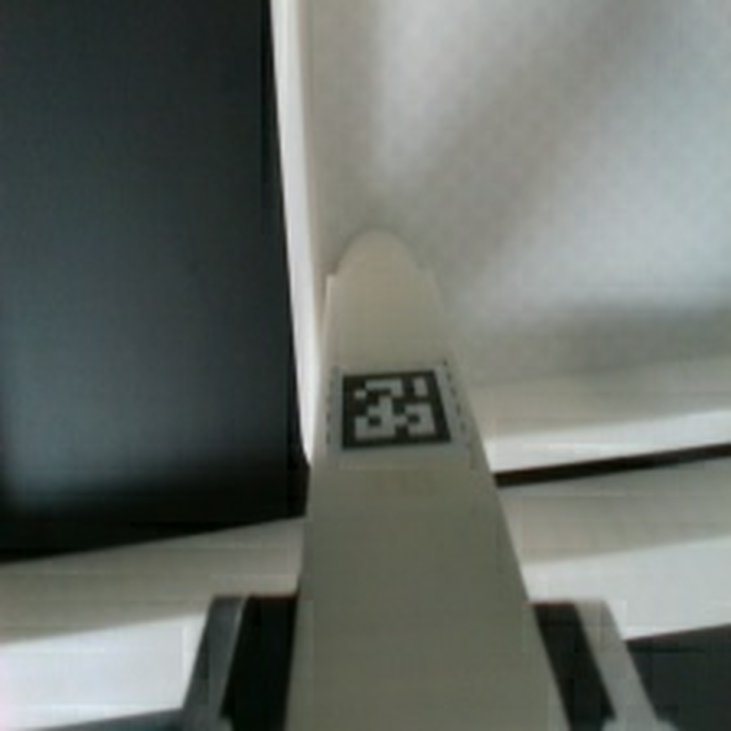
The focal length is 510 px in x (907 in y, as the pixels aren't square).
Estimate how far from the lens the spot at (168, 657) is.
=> Roughly 17.3 cm from the viewpoint.
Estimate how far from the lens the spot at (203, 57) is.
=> Roughly 16.7 cm from the viewpoint.
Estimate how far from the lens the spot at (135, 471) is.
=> Roughly 19.4 cm from the viewpoint.
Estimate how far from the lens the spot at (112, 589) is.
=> Roughly 18.1 cm from the viewpoint.
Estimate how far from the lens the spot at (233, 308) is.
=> Roughly 18.3 cm from the viewpoint.
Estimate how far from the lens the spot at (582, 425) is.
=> Roughly 16.7 cm from the viewpoint.
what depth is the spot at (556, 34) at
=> Depth: 16.6 cm.
